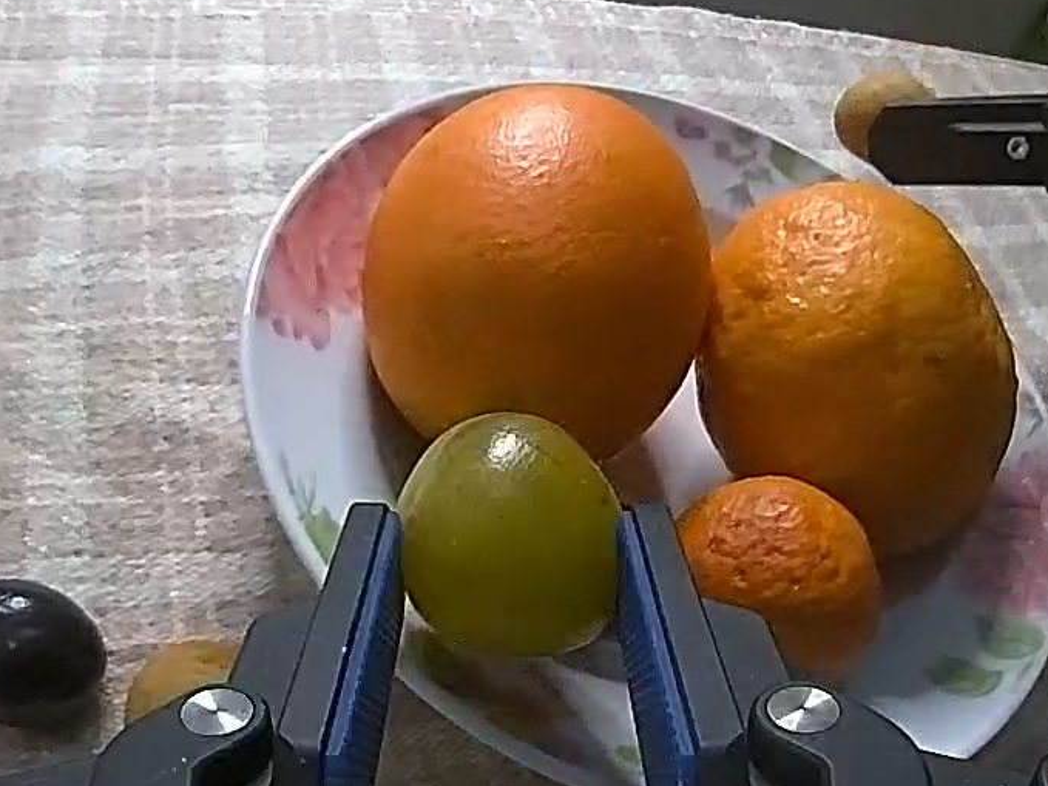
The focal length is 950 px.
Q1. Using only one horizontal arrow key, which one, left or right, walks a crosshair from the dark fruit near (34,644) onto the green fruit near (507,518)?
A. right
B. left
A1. A

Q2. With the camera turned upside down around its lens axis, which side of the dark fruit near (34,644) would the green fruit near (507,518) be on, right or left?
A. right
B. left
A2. B

